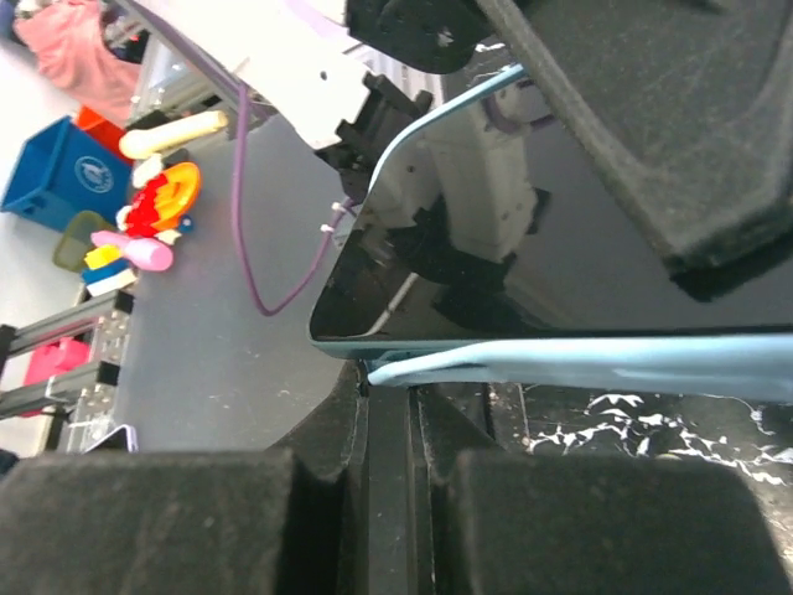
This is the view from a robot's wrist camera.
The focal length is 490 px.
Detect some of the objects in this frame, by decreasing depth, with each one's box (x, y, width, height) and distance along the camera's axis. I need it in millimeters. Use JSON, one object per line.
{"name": "red plastic object", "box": [74, 107, 59, 58], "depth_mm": 2071}
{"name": "blue plastic bin", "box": [0, 117, 131, 115], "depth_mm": 1933}
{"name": "pink cloth", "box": [15, 0, 125, 126], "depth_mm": 1042}
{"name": "yellow cylindrical object", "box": [119, 110, 109, 50], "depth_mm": 812}
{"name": "red plastic object", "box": [21, 337, 69, 81], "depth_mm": 708}
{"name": "red plastic object", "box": [125, 174, 44, 64], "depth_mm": 697}
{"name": "orange plastic toy", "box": [124, 162, 78, 75], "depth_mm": 680}
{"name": "pink plastic toy", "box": [92, 231, 81, 40], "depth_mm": 669}

